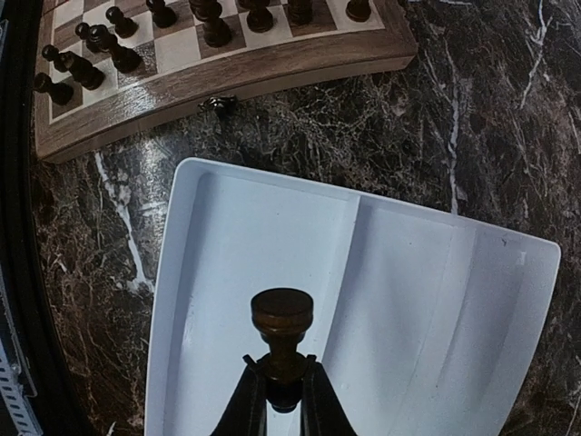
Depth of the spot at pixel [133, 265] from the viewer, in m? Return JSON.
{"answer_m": 0.203}

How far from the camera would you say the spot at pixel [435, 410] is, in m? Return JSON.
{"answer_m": 0.197}

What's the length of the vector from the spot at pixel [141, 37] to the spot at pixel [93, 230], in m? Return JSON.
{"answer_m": 0.145}

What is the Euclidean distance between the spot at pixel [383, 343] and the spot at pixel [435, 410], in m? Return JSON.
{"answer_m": 0.084}

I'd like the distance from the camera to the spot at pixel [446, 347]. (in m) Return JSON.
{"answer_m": 0.197}

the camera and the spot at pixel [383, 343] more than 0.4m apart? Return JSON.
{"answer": false}

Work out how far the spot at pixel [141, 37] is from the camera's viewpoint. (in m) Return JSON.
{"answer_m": 0.180}

